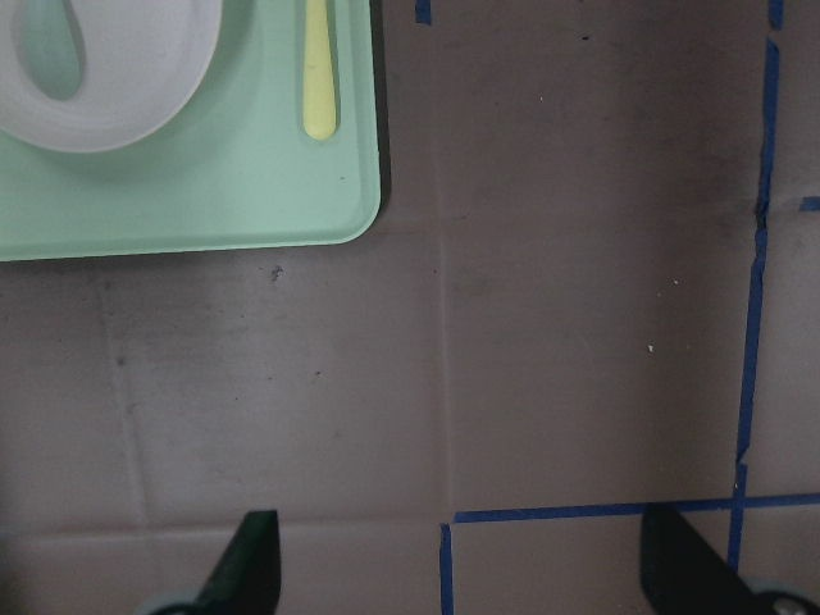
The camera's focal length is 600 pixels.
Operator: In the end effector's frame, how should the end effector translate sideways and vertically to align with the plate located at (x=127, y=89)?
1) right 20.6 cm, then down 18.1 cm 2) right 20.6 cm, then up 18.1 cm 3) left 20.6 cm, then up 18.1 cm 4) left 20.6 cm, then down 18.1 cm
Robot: 3) left 20.6 cm, then up 18.1 cm
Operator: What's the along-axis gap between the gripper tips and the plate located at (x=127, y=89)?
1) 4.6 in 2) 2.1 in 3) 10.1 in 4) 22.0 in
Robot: 3) 10.1 in
